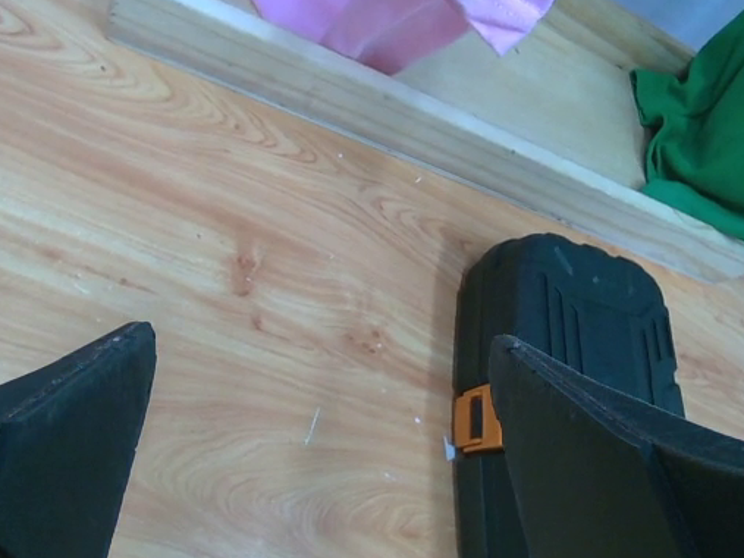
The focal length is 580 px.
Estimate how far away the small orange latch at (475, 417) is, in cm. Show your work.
Physical size: about 3.6 cm
Opposite edges: (472, 389), (479, 451)
Size in pixels = sqrt((479 - 472)^2 + (451 - 389)^2) = 62 px
Distance = focal length * physical size / size in pixels = 580 * 3.6 / 62 = 33.7 cm
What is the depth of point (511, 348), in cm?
13.3
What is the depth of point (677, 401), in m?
0.367
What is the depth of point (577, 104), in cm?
54.2
